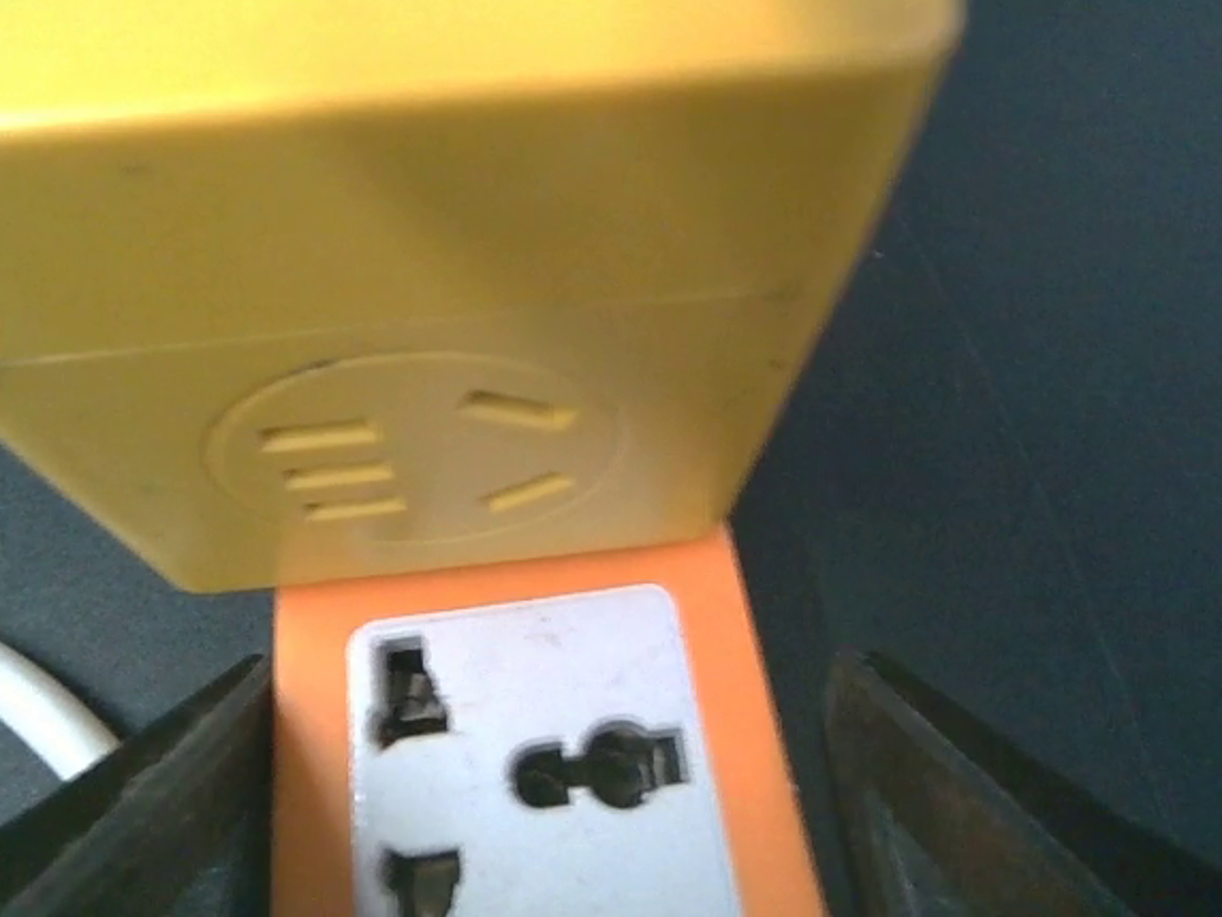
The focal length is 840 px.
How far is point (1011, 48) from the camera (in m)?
0.180
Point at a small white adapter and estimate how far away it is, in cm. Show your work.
Location: (535, 776)
Edge pixels: (352, 761), (706, 750)
Span in the image = sqrt((706 - 352)^2 + (761 - 750)^2) = 354 px
Real span ≈ 3.4 cm
Distance from the camera = focal length * real span / span in the image = 840 * 3.4 / 354 = 8.1 cm
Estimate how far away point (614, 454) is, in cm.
6.7
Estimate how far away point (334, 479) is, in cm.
6.5
